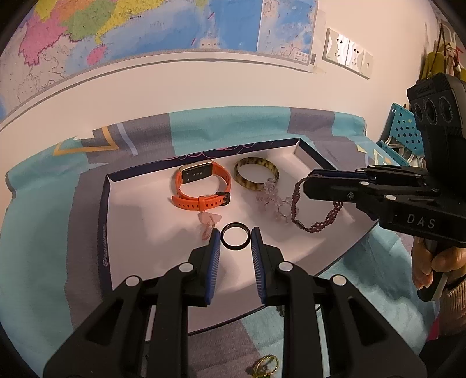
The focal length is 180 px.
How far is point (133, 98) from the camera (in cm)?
23.7
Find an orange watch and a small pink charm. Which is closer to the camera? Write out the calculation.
Orange watch: pixel (201, 169), depth ≈ 21.7 cm
Small pink charm: pixel (207, 219), depth ≈ 17.8 cm
Depths: 17.8 < 21.7
Closer to the camera: small pink charm
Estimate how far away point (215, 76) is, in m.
0.268
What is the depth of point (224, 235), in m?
0.139
